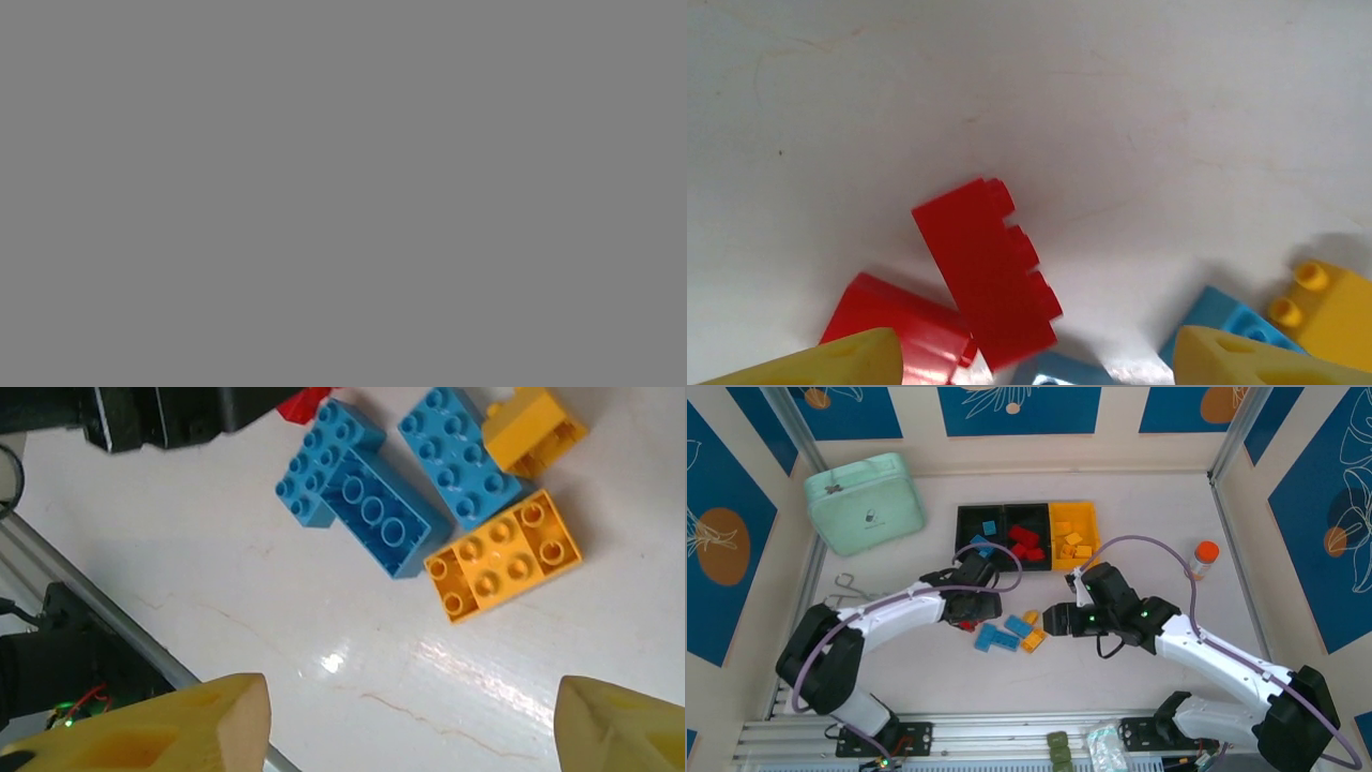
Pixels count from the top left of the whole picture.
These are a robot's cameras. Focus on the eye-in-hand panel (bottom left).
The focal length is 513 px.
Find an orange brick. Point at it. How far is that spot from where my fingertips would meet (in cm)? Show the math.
Where the fingertips would meet: pixel (413, 699), depth ≈ 9.4 cm
Orange brick: pixel (504, 553), depth ≈ 20.6 cm
Forward = object depth - fingertip depth = 20.6 - 9.4 = 11.2 cm
Right of the fingertips ≈ 3.9 cm
Down from the fingertips ≈ -1.9 cm
Total distance = √(forward² + right² + down²) = √(11.2² + 3.9² + (-1.9)²) = 12.0 cm
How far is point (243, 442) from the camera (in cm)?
33.5
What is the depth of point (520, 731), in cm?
21.8
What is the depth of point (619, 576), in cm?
19.8
